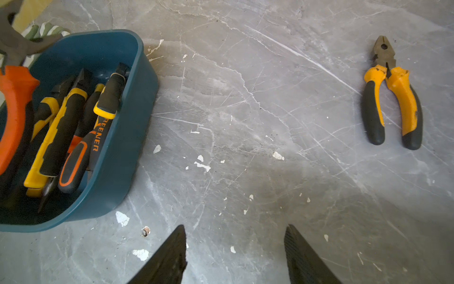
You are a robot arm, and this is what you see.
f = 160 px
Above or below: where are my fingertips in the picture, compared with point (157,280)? The fingertips appear above point (157,280) in the picture.
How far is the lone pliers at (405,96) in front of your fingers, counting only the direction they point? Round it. Approx. 0.14 m.
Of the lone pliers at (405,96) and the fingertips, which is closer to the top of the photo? The lone pliers at (405,96) is closer to the top edge than the fingertips.
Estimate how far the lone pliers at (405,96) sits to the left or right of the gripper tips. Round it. For the lone pliers at (405,96): 0.22 m to the right.
